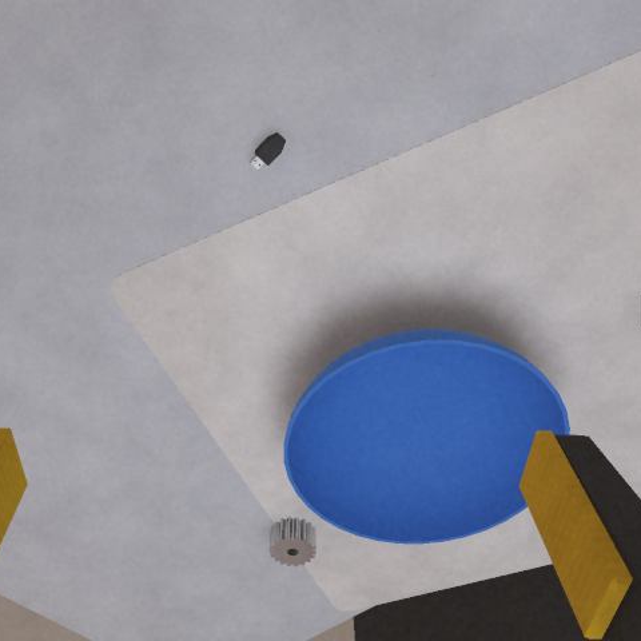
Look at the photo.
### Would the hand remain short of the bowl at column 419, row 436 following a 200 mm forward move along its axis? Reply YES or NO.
YES

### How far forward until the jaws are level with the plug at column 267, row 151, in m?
0.283

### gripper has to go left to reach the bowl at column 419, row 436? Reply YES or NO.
NO

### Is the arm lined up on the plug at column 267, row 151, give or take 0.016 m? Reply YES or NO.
NO

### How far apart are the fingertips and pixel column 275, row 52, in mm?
291

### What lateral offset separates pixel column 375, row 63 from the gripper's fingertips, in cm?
5.5 to the right

